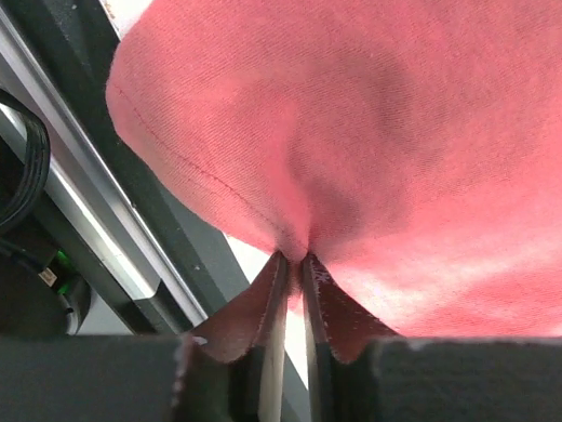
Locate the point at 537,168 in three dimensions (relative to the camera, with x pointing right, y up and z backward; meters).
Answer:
(0.078, 0.013, -0.124)

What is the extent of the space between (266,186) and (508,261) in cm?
9.3

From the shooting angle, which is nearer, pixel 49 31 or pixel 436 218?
pixel 49 31

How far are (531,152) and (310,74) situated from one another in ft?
0.226

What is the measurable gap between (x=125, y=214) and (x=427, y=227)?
0.103 metres

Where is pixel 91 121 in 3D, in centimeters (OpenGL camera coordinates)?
(-5.7, 2.7, -13.0)

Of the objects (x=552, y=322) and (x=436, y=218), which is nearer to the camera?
(x=436, y=218)

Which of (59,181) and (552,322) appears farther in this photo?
(552,322)

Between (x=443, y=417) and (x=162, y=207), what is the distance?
131 millimetres

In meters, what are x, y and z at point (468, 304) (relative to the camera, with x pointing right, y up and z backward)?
(0.074, -0.037, -0.165)

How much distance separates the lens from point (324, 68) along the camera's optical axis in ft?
0.365

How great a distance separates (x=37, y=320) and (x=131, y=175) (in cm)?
5.2

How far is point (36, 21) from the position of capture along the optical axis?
11.1cm

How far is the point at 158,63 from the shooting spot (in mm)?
110

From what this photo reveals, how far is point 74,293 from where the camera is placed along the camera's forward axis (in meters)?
0.148

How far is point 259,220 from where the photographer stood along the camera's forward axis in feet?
0.445

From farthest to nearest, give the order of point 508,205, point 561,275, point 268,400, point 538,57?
1. point 561,275
2. point 508,205
3. point 538,57
4. point 268,400

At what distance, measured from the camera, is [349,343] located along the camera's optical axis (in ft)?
0.234

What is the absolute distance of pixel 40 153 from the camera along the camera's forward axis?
0.420 feet

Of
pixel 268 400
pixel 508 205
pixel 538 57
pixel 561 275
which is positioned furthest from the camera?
pixel 561 275

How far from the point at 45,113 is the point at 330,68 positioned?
81 millimetres

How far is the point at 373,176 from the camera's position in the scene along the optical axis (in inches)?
5.07

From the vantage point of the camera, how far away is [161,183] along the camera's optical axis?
0.466 ft
